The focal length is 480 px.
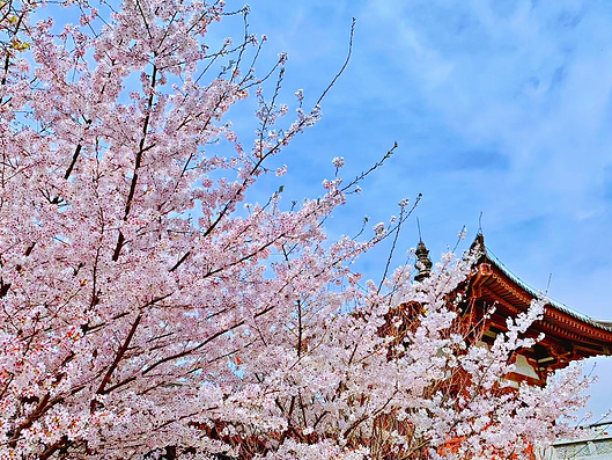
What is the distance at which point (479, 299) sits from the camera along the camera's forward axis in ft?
37.8

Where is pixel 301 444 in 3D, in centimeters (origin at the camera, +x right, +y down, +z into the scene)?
(-4, 193, 432)

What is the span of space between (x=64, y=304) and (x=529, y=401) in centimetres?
506

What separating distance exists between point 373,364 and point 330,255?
130 cm

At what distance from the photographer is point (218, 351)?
4.64 meters

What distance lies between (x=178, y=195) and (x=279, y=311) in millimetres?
1439

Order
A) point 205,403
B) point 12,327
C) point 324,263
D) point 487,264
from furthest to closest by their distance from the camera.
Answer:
point 487,264 > point 324,263 > point 205,403 > point 12,327

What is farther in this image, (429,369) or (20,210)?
(429,369)

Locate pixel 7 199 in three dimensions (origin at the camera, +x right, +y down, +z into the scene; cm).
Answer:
(-223, -22, 361)

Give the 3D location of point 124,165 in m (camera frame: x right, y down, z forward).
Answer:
(-1.57, -0.56, 4.19)

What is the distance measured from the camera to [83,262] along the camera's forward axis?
376cm

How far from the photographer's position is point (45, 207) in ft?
12.4

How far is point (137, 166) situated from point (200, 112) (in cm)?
80

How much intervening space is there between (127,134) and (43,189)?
3.23 ft

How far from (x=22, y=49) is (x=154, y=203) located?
1853 mm

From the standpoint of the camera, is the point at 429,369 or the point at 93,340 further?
the point at 429,369

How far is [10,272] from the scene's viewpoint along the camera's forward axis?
3476mm

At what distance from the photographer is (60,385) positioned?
2.84 metres

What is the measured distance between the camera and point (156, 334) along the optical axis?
15.1 ft

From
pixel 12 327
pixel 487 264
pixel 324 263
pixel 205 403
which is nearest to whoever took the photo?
pixel 12 327

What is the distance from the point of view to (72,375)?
2.89m

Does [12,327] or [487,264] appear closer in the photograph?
[12,327]

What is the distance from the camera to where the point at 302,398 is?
518cm
